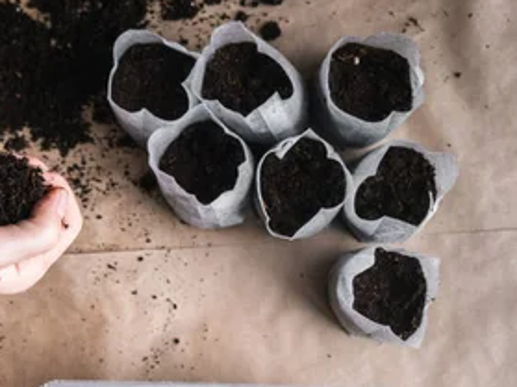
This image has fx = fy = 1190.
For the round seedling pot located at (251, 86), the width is 59 mm.
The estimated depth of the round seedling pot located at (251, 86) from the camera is 764 mm.
